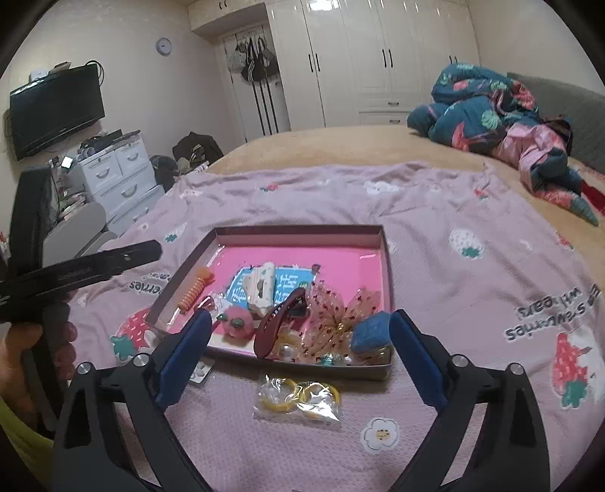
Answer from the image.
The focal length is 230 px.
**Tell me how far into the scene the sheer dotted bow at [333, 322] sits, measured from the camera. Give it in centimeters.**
23.9

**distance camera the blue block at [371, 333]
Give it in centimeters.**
19.2

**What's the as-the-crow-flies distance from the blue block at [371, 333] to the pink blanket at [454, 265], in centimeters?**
18.6

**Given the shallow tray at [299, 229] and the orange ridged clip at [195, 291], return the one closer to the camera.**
orange ridged clip

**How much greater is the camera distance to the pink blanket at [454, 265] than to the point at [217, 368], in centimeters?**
5.3

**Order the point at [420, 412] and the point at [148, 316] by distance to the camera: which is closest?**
point at [420, 412]

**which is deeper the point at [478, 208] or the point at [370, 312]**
point at [478, 208]

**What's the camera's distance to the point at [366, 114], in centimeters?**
218.5

